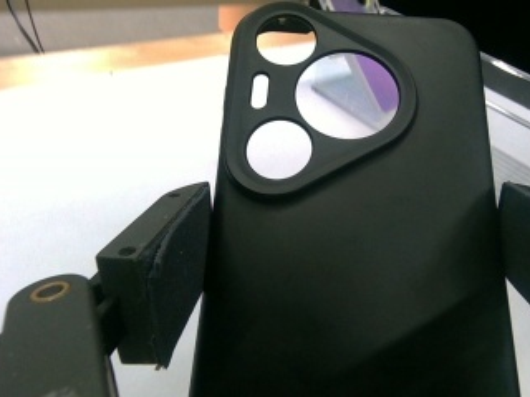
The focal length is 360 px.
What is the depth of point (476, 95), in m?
0.098
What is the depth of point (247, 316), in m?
0.081
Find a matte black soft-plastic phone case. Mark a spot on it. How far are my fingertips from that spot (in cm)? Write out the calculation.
Where the fingertips would meet: at (348, 205), depth ~ 11.2 cm
Matte black soft-plastic phone case: at (353, 303), depth ~ 8.2 cm
Forward = object depth - fingertip depth = 8.2 - 11.2 = -3.0 cm
Right of the fingertips ~ -0.1 cm
Down from the fingertips ~ 2.2 cm
Straight-line distance = sqrt(forward**2 + right**2 + down**2) = sqrt((-3.0)**2 + (-0.1)**2 + 2.2**2) = 3.7 cm
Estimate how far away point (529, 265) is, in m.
0.080
